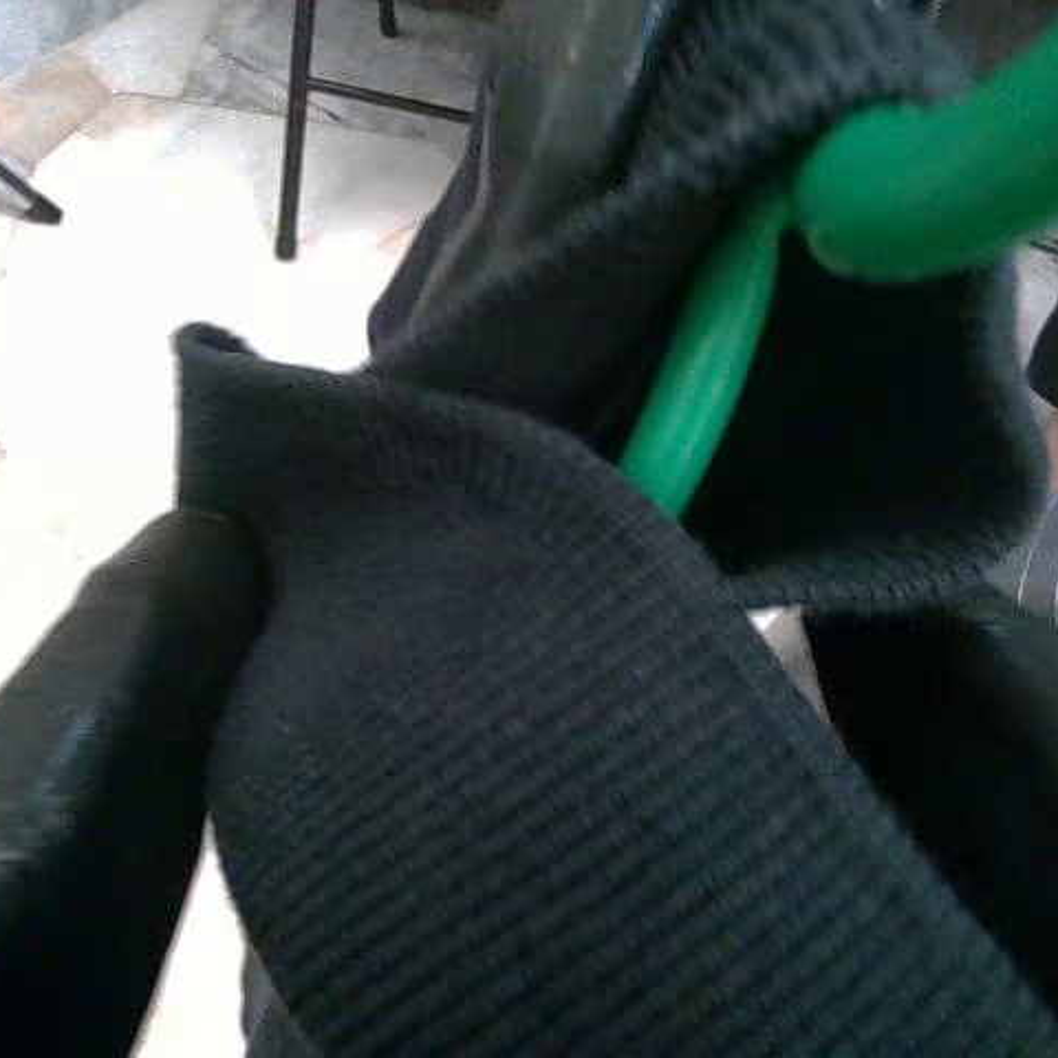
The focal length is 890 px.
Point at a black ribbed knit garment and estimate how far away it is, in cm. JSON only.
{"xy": [536, 810], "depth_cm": 5.7}
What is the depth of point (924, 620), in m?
0.069
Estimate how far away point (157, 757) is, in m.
0.068
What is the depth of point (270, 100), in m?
0.999
